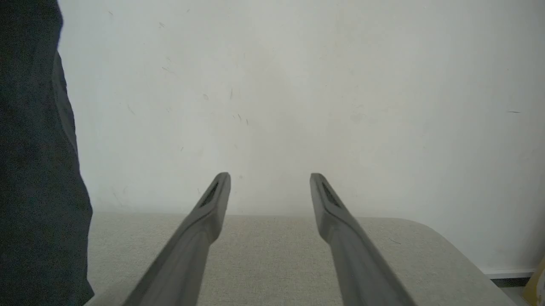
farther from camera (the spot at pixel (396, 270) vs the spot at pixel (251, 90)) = The spot at pixel (251, 90)
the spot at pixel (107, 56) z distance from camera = 48.5 cm
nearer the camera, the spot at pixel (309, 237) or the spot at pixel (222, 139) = The spot at pixel (309, 237)
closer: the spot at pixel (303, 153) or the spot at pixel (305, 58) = The spot at pixel (305, 58)
